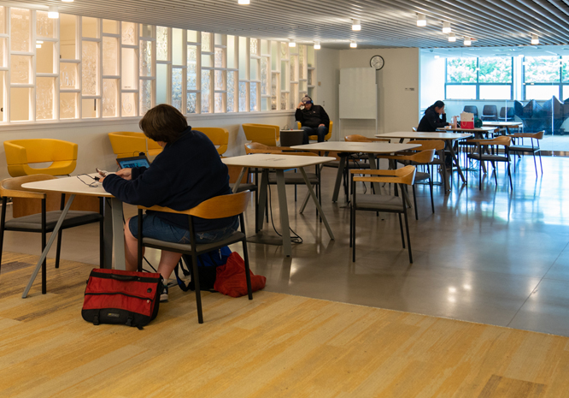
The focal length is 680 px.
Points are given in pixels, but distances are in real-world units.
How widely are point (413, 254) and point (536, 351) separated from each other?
2483 mm

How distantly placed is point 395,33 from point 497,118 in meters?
5.86

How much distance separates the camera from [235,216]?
4777mm

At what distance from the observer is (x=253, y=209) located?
8.89 metres

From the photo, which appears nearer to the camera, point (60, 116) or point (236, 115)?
point (60, 116)

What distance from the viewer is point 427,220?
7.99 m

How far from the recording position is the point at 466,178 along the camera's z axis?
11.8m

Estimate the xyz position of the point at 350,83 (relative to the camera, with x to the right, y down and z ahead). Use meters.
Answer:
(1.89, -3.29, 19.42)

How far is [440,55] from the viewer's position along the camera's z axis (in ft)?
64.2

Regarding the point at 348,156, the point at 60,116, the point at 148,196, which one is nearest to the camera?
the point at 148,196

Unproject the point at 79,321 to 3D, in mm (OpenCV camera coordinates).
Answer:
(-1328, 790, 4420)

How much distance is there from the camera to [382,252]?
250 inches

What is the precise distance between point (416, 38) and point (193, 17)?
6.36 m

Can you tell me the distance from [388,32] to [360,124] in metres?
5.76

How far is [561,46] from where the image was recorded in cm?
1730

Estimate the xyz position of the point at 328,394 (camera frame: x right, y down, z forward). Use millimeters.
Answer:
(214, 945, 3305)

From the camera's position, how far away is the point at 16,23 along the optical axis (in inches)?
407

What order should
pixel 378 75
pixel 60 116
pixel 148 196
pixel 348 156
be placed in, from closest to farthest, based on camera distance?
pixel 148 196 < pixel 348 156 < pixel 60 116 < pixel 378 75

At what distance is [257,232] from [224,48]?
8.53 metres

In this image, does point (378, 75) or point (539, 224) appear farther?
point (378, 75)

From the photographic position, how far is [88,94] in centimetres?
1164

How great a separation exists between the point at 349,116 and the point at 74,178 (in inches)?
585

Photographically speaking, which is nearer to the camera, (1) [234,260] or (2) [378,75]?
(1) [234,260]
